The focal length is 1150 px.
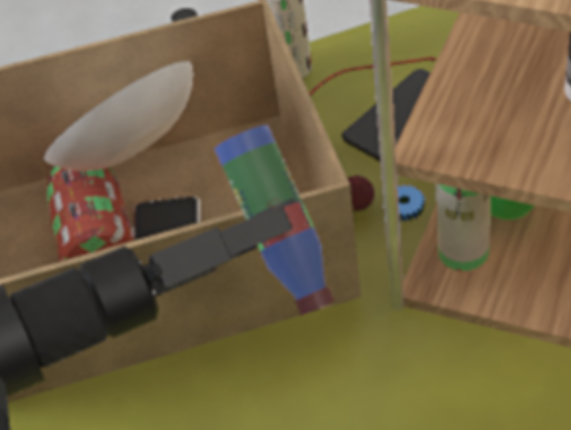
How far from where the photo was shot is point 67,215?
1.215 meters

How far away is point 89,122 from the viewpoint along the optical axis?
113.0cm

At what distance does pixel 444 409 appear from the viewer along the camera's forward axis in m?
1.094

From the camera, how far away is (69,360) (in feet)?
3.738

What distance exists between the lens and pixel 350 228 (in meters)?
1.115

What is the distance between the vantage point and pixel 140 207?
4.277 feet

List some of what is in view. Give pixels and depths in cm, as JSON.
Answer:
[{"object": "bowl", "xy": [124, 122], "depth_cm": 114.1}, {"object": "jar", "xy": [87, 211], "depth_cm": 121.0}, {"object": "can", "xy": [289, 14], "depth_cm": 135.4}, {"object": "bottle", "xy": [267, 193], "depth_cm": 89.4}]

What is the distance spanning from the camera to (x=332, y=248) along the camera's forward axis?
1129 mm

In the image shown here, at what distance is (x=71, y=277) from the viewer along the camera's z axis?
0.853 m

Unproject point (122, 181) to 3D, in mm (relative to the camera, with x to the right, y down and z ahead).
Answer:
(-187, -38, 1346)
